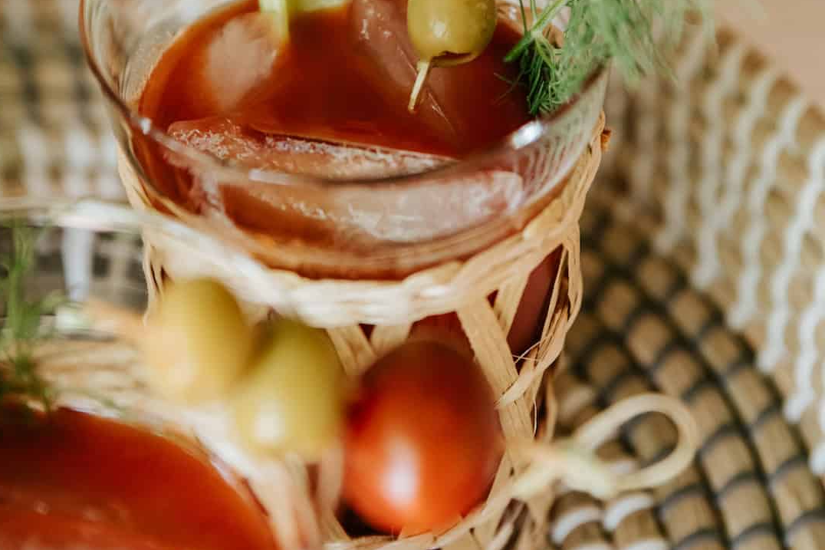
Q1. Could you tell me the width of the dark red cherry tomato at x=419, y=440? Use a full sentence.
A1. The dark red cherry tomato at x=419, y=440 has a width of 2.2 cm.

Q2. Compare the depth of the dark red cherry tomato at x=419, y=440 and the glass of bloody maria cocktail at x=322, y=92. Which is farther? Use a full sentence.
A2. Of the dark red cherry tomato at x=419, y=440 and the glass of bloody maria cocktail at x=322, y=92, the one sitting further away is the glass of bloody maria cocktail.

